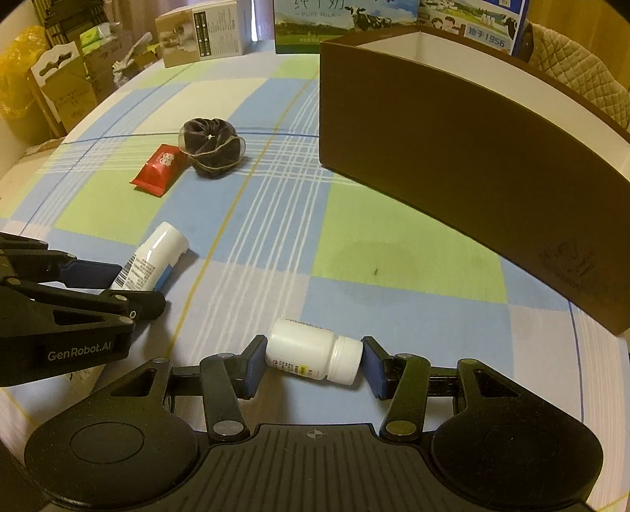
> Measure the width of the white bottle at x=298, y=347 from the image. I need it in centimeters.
about 2 cm
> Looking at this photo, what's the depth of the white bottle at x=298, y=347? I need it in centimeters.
about 13 cm
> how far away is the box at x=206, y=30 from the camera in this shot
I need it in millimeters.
about 414 mm
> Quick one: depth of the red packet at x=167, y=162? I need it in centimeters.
about 25 cm
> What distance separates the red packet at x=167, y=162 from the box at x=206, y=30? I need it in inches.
about 17 in
